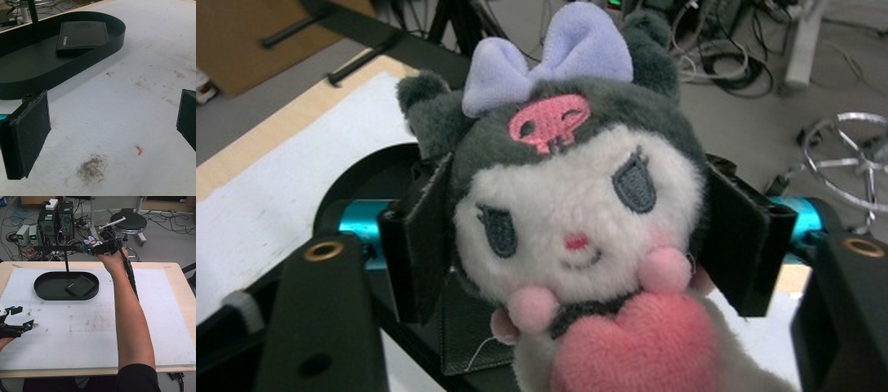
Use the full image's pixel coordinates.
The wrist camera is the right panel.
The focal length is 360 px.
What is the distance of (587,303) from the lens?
0.263ft

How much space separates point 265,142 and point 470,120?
0.467 m

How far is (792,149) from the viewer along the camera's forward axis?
3.733ft

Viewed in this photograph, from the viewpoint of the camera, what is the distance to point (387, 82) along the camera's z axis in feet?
1.538

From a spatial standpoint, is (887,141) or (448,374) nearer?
(448,374)

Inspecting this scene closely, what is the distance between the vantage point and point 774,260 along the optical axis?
0.250 ft

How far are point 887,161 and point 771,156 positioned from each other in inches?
10.55

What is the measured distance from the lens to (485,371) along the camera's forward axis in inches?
10.20

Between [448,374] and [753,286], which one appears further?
[448,374]

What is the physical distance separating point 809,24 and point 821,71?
195 millimetres

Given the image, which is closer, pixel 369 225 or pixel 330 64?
pixel 369 225

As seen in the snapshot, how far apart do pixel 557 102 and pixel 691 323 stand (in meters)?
0.059

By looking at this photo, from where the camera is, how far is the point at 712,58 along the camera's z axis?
4.539 ft

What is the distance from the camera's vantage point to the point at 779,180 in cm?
105.5

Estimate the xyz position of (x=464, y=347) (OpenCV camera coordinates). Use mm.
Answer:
(-58, 114, 267)

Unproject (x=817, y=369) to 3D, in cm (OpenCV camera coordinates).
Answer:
(5.2, 3.3, 6.7)

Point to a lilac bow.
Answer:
[587, 43]

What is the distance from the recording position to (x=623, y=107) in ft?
0.283
